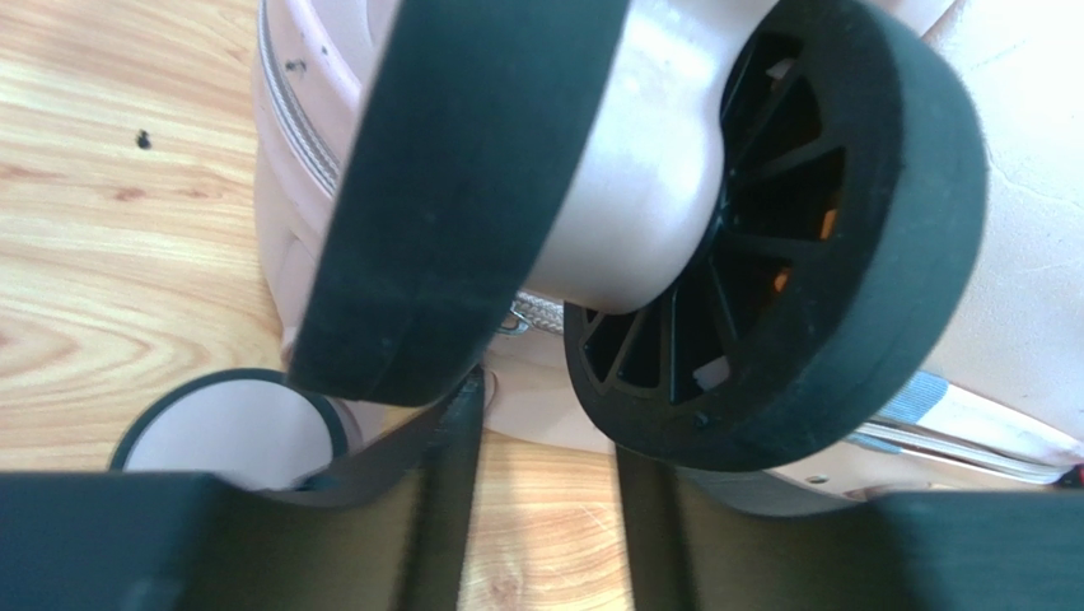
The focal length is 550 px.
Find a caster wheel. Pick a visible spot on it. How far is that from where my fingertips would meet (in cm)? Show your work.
Where the fingertips would meet: at (546, 378), depth: about 14.9 cm
Caster wheel: at (728, 378), depth: about 5.1 cm
Forward = object depth - fingertip depth = 5.1 - 14.9 = -9.8 cm
Right of the fingertips: about 1.8 cm
Down from the fingertips: about -1.2 cm
Distance = sqrt(forward^2 + right^2 + down^2) = sqrt((-9.8)^2 + 1.8^2 + (-1.2)^2) = 10.0 cm
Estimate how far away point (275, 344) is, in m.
0.21
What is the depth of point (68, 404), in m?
0.17
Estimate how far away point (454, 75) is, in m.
0.03
